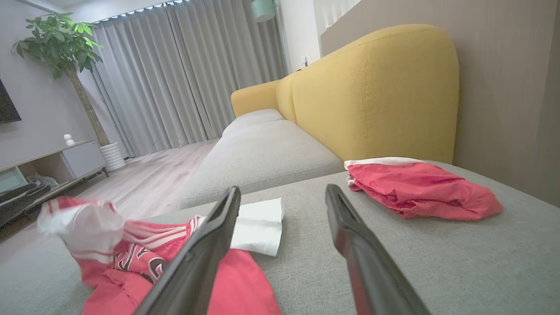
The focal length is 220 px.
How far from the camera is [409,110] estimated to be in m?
0.58

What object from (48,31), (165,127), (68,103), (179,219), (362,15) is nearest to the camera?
(179,219)

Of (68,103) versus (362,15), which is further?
(68,103)

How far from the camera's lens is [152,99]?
3.38 m

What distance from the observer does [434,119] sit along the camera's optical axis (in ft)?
1.96

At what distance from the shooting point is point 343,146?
2.400 ft

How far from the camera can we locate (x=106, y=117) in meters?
3.32

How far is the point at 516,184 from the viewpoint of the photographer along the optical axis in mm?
515

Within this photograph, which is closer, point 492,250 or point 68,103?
point 492,250

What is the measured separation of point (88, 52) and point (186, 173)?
203.9 centimetres

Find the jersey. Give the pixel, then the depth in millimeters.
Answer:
(131, 258), 287 millimeters

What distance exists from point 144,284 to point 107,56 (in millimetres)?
4211

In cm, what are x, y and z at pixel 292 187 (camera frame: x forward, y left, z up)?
(47.8, -2.7, -2.9)

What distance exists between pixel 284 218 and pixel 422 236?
0.20m

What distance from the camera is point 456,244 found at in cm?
25.3

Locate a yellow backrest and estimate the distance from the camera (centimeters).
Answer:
(376,96), 57.1 centimeters

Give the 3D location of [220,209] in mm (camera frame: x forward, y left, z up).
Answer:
(90, 25, -14)

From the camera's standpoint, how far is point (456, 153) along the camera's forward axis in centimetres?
66.5

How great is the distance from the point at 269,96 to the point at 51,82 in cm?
265.5
